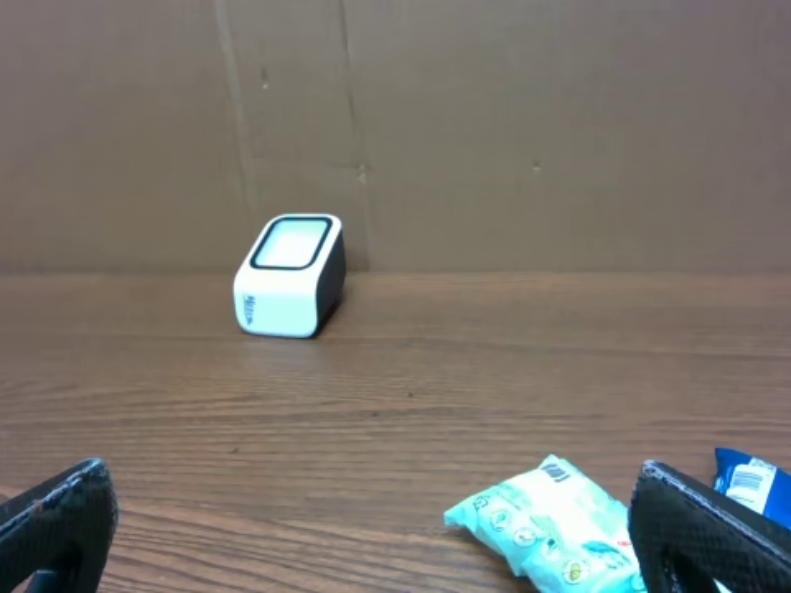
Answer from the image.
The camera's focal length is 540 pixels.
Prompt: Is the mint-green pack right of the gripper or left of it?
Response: right

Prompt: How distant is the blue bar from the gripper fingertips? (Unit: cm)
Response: 27.4

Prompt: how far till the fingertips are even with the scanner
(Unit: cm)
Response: 40.1

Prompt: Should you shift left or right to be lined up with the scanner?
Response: left

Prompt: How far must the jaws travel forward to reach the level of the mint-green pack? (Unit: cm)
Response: 11.9

